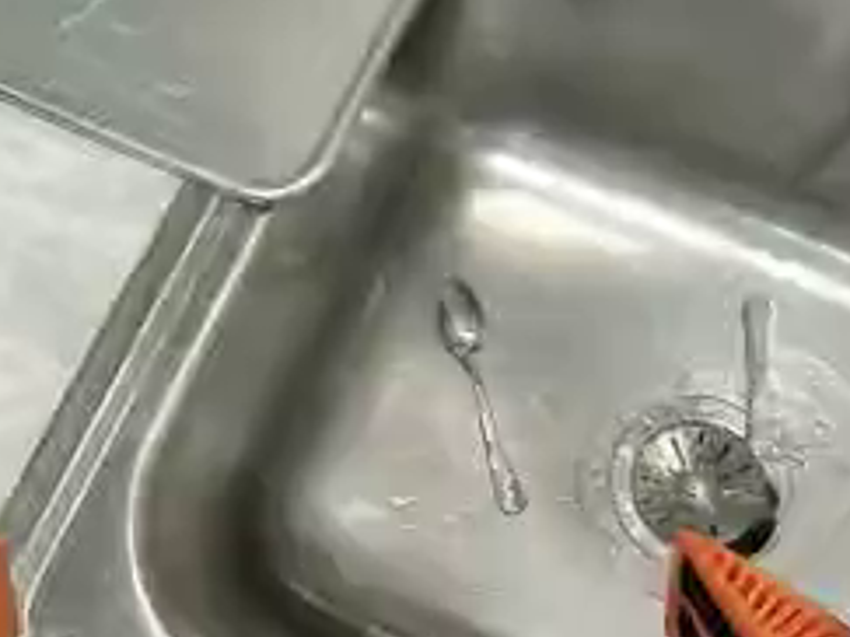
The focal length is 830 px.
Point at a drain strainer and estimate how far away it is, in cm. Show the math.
Pixel: (687, 470)
Edge pixels: (615, 475), (776, 487)
Apparent size = √((776 − 615)² + (487 − 475)²) = 161 px
Real size ≈ 10.1 cm
Distance = focal length × real size ÷ apparent size = 830 × 10.1 ÷ 161 = 52.1 cm
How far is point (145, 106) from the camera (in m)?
0.385
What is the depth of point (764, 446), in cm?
54.0
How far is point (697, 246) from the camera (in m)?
0.560
